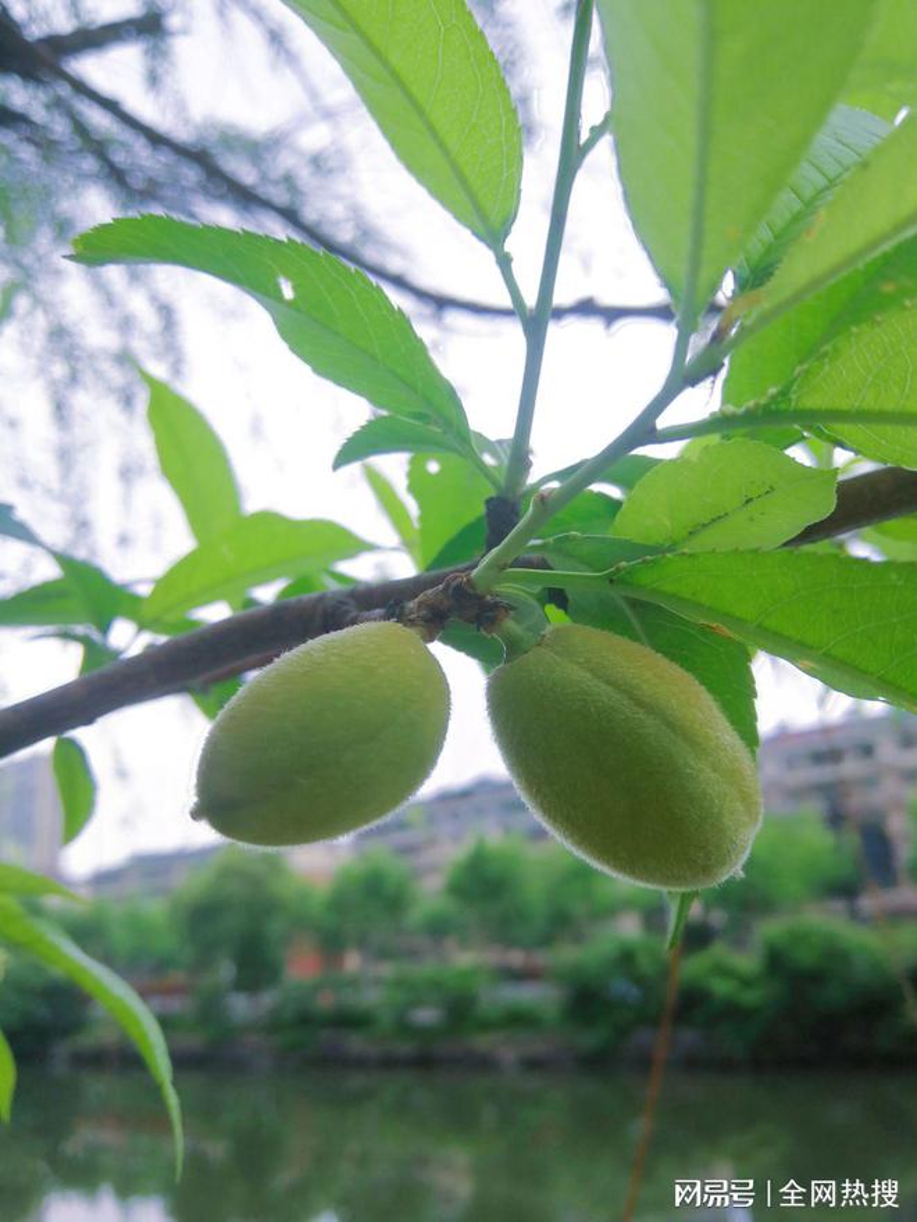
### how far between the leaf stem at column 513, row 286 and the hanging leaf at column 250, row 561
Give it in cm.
Roughly 11cm

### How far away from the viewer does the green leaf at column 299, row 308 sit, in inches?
Roughly 8in

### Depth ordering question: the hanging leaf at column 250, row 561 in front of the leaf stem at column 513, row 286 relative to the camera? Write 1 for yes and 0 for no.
0

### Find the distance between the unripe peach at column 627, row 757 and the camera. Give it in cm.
Roughly 19cm

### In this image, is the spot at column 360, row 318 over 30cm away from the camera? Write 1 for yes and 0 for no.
0

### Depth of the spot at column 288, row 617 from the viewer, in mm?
Roughly 216mm

